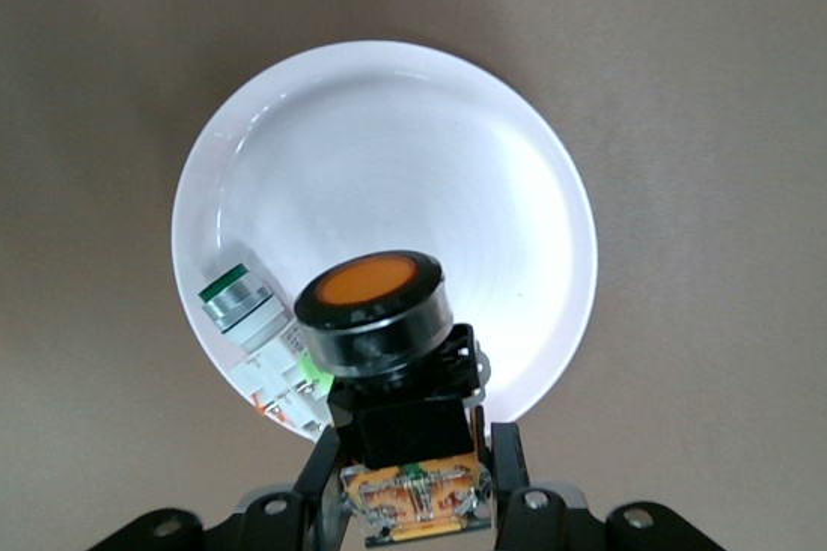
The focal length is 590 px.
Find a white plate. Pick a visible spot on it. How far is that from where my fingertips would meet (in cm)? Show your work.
Where the fingertips would meet: at (419, 454), depth ~ 16.4 cm
White plate: at (359, 148), depth ~ 25.4 cm
Forward = object depth - fingertip depth = 25.4 - 16.4 = 9.0 cm
Right of the fingertips ~ -3.2 cm
Down from the fingertips ~ -10.1 cm
Distance = sqrt(forward**2 + right**2 + down**2) = sqrt(9.0**2 + (-3.2)**2 + (-10.1)**2) = 13.9 cm
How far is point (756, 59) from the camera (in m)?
0.23
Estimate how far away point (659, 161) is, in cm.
24.7
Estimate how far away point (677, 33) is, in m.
0.23
